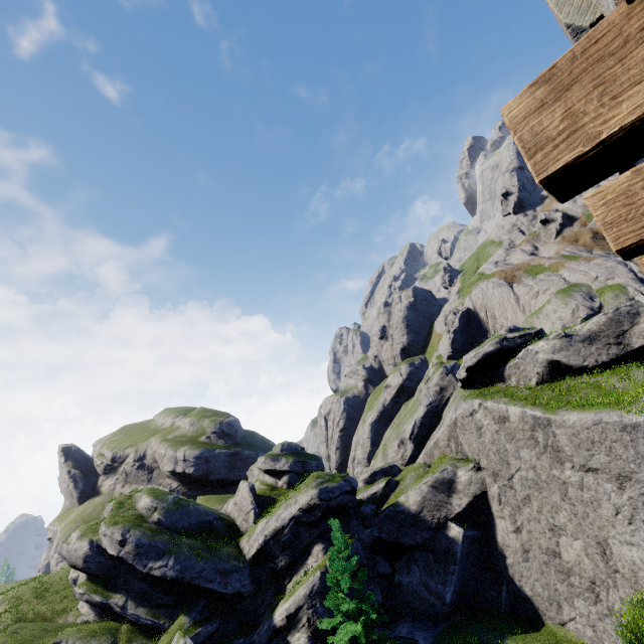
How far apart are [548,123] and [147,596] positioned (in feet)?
135

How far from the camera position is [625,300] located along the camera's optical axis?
39281 mm

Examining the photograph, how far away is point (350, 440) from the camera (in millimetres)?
69812

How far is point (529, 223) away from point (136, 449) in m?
97.9

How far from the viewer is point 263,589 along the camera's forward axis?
29.6 meters

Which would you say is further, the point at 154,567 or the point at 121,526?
the point at 121,526

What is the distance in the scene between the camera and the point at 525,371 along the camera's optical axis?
31.4 metres

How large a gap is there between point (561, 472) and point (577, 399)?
5.44 m

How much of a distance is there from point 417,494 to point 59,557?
52.4 metres

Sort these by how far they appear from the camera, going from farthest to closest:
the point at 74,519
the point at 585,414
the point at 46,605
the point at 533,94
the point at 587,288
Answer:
1. the point at 74,519
2. the point at 587,288
3. the point at 46,605
4. the point at 585,414
5. the point at 533,94

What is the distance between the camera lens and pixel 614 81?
1.29 metres

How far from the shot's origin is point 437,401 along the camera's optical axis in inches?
1844

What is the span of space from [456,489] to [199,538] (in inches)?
991

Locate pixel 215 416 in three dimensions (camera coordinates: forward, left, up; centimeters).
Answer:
(6531, 2153, -1908)

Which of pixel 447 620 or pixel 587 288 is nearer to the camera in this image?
pixel 447 620

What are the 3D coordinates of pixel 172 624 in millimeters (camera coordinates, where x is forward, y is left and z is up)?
(27578, 12798, -25898)

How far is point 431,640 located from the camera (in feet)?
86.7

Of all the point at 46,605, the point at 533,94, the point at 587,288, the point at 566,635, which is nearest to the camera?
the point at 533,94

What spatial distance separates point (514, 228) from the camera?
7806 centimetres

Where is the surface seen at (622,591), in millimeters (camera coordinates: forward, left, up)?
(20609, -19225, -17228)

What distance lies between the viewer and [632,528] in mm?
19781

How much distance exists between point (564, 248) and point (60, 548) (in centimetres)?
9624

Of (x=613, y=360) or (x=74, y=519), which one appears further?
(x=74, y=519)
